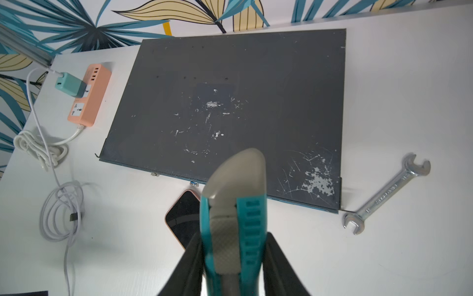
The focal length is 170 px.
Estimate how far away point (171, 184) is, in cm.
34.0
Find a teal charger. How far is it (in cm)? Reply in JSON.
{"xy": [69, 84], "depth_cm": 39.9}
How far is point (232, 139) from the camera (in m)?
0.286
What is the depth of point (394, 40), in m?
0.307
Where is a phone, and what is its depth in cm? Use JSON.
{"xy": [181, 218], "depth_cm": 30.5}
